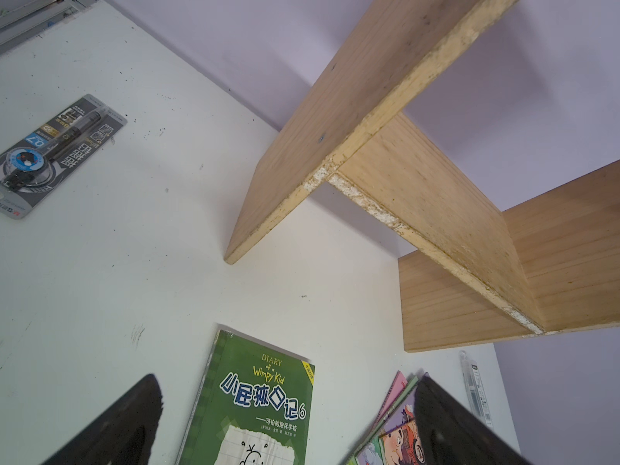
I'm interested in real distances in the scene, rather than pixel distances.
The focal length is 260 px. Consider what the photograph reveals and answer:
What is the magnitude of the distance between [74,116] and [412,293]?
63.3 cm

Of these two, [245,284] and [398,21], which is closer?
[398,21]

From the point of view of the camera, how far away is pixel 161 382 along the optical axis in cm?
25.7

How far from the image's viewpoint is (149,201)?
326 millimetres

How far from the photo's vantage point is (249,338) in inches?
13.27

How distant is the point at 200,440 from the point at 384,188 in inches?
11.72

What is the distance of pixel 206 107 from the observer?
460 mm

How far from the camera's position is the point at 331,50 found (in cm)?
46.1

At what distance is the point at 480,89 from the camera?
0.50m

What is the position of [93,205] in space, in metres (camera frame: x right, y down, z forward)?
(-0.253, -0.029, 0.283)

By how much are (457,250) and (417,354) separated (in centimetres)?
31.5

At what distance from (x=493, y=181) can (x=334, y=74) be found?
0.52 meters

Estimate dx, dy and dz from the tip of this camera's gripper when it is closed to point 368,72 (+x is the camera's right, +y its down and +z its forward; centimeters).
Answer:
(5.4, -17.2, 12.2)

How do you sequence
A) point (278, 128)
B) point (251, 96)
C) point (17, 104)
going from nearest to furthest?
point (17, 104) < point (251, 96) < point (278, 128)

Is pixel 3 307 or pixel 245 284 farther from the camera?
pixel 245 284

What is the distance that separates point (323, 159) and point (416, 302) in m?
0.44

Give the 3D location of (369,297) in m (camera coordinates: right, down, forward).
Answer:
(0.114, 0.121, 0.524)

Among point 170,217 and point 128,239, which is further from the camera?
point 170,217

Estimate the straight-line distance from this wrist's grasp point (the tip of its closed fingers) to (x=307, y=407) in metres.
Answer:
0.29

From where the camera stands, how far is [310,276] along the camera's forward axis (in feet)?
1.47

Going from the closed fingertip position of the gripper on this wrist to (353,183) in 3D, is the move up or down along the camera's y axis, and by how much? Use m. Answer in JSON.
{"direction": "up", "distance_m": 0.091}

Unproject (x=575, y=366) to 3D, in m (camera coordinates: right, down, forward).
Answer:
(0.612, 0.292, 0.653)

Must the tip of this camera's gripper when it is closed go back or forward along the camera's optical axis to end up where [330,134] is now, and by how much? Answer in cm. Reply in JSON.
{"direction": "forward", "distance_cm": 13.1}

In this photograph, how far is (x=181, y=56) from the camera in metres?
0.48

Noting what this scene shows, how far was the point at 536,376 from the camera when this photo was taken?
69.2 centimetres

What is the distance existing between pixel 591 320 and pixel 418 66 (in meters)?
0.40

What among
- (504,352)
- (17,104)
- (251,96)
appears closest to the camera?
(17,104)
